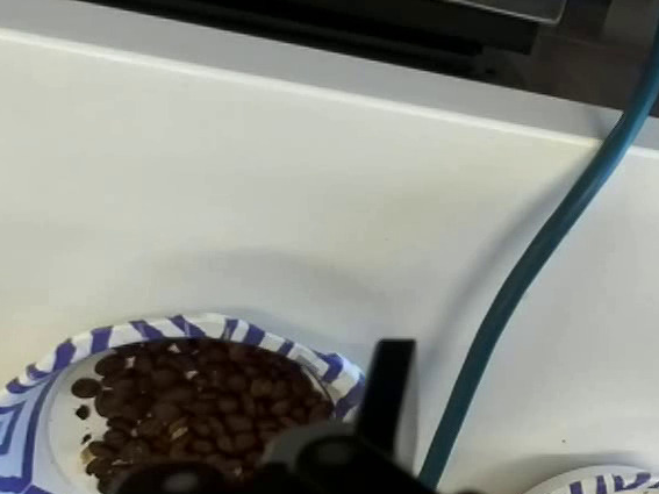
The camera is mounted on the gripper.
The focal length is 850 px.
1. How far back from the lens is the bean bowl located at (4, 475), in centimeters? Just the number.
31.6
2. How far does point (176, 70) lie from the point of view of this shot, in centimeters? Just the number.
27.4
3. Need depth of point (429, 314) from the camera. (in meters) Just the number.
0.329
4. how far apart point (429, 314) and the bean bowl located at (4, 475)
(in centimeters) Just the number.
15.9
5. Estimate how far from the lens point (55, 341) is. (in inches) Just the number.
12.6
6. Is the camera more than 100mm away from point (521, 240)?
Yep.
